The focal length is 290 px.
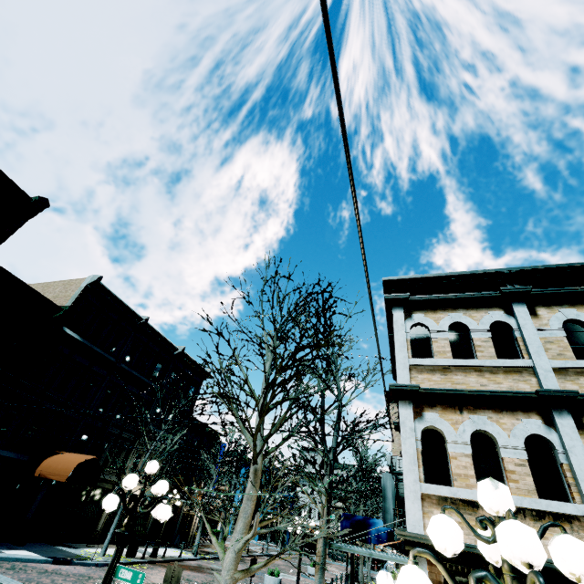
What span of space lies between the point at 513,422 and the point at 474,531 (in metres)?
5.44

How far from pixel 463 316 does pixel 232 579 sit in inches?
316

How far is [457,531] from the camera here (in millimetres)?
2152

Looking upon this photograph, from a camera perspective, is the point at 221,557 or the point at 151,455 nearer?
the point at 221,557

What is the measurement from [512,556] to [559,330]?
24.8 ft

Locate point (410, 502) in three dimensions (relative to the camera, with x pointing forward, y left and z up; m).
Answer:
(5.83, -2.36, -4.20)

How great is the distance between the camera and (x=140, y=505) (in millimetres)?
5234

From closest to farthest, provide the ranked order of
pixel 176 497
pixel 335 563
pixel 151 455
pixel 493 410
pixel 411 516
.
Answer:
pixel 411 516 < pixel 493 410 < pixel 176 497 < pixel 151 455 < pixel 335 563

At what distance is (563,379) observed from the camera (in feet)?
21.4

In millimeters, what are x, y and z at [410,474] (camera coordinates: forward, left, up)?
(6105, -2471, -3825)

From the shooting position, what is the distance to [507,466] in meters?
5.86

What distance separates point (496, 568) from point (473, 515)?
4220mm

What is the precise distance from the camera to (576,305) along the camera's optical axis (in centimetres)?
743

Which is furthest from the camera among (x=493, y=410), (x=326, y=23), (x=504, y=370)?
(x=504, y=370)

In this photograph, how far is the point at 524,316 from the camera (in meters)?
7.48

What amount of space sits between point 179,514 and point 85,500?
10872mm

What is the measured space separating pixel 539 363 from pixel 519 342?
68 cm

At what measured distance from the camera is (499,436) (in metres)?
6.18

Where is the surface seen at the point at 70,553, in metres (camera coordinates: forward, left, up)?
(15.80, 11.97, -14.14)

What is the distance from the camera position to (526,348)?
7.07 meters

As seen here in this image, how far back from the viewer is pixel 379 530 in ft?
61.7

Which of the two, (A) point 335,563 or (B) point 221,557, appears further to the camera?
(A) point 335,563

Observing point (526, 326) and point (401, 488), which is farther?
point (401, 488)
